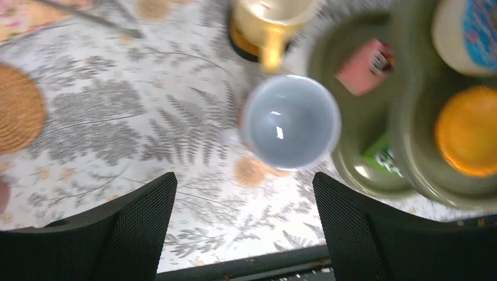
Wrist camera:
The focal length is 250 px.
Which side edge, right or left, would the wicker coaster at (23,116) leave the frame through if it took the shortest horizontal path out? Return JSON. -> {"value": "left"}
If a printed copy of the photo were rotated by 180 degrees once, where would the wicker coaster at (23,116) be, left or right? Return JSON. -> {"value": "right"}
